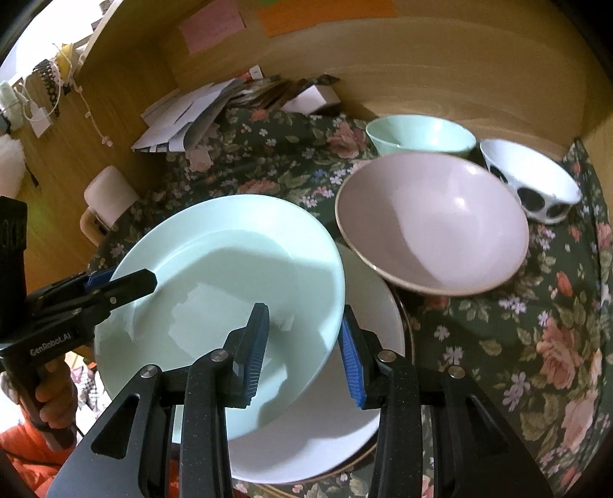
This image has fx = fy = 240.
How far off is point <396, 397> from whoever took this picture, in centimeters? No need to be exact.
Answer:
6 cm
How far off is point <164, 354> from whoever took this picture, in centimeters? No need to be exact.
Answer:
13 cm
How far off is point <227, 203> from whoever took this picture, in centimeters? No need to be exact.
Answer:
18 cm
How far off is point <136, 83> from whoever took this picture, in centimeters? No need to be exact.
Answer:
30 cm
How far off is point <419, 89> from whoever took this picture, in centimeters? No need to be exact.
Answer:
25 cm
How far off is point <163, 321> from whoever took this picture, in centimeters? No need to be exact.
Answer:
14 cm
